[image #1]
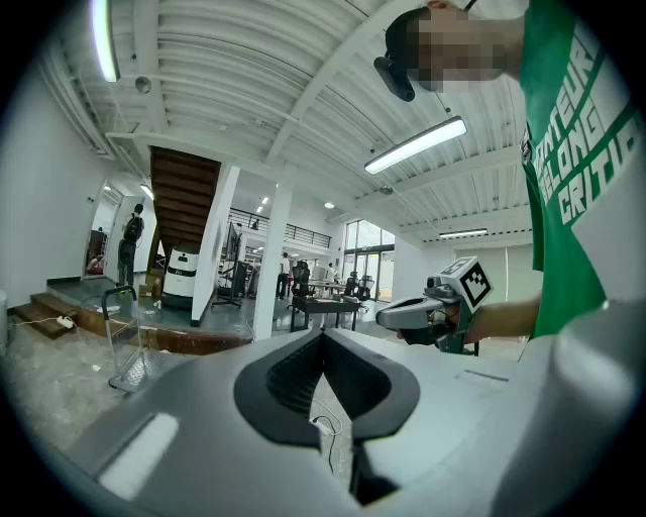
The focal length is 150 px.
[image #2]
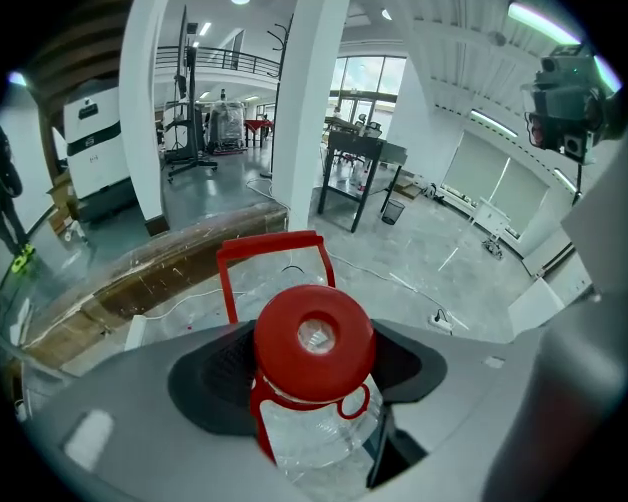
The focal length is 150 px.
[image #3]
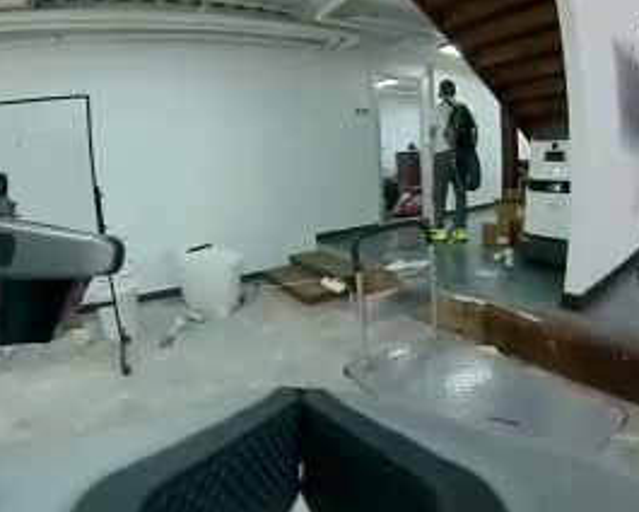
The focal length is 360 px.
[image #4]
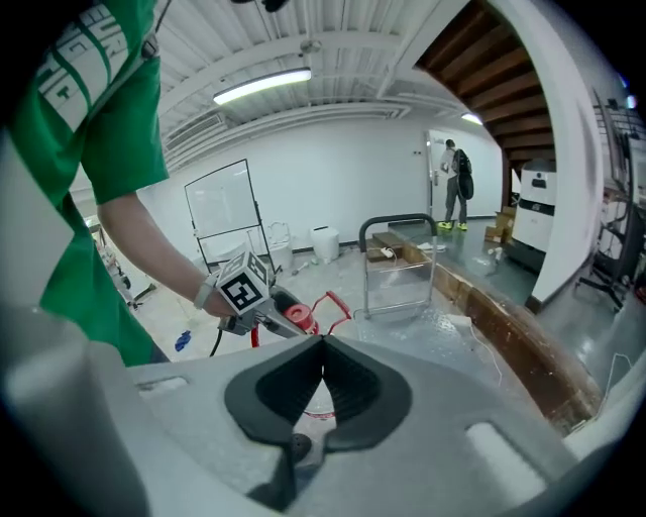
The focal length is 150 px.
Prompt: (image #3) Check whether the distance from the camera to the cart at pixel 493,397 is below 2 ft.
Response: no

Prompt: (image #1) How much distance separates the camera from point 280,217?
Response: around 6.9 ft

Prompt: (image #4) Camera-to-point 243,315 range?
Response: around 0.8 ft

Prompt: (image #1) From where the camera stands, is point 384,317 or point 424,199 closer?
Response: point 384,317

